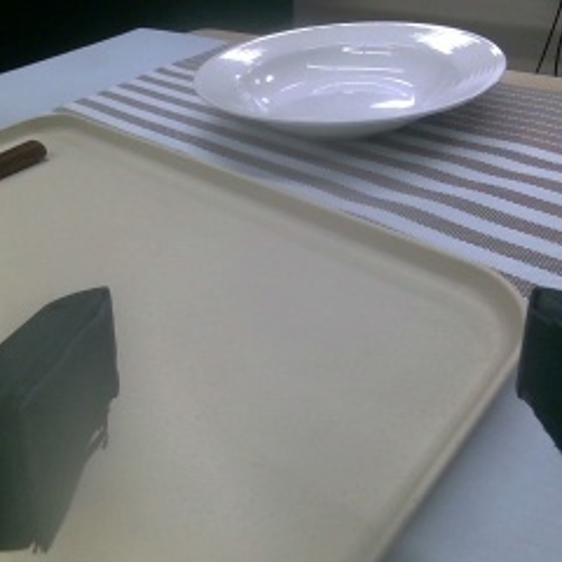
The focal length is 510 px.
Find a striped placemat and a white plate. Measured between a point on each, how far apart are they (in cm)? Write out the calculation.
Striped placemat: pixel (558, 183), depth ≈ 27.0 cm
White plate: pixel (350, 78), depth ≈ 40.4 cm
Offset across the image ≈ 14.2 cm
Depth offset = 40.4 − 27.0 = 13.4 cm
Straight-line distance = √(offset across the image² + depth offset²) = √(14.2² + 13.4²) = 19.5 cm
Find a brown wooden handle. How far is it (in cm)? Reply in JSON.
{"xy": [29, 153], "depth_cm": 34.4}
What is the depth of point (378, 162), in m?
0.31
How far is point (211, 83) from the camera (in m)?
0.36
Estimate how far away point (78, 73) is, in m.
0.52
